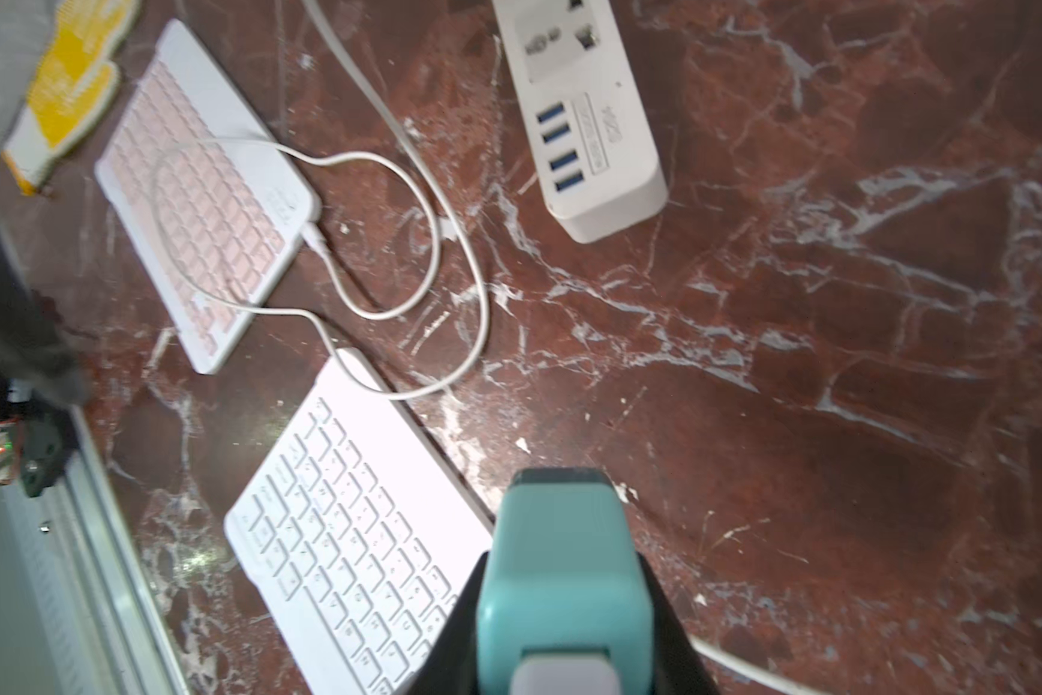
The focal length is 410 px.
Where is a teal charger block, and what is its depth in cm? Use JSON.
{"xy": [566, 598], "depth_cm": 5.9}
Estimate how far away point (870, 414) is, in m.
0.153
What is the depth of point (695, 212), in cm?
18.0
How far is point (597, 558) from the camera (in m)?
0.065
